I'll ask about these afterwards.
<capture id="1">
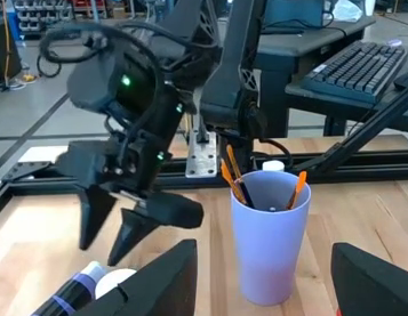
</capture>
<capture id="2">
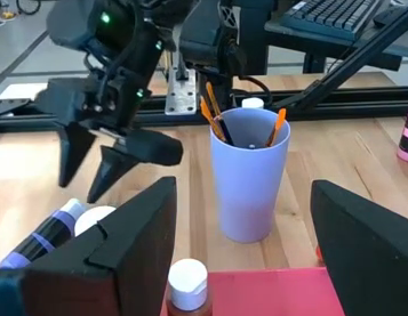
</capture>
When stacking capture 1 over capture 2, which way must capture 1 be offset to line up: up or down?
up
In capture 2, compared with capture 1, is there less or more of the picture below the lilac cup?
more
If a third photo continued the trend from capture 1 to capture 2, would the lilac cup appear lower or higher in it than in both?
higher
